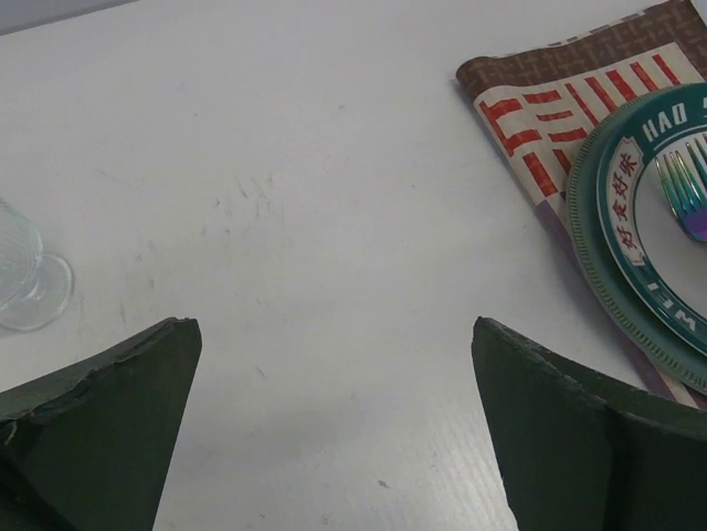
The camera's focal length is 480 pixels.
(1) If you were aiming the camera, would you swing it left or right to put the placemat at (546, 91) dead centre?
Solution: right
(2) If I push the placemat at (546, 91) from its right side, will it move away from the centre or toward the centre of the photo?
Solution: toward the centre
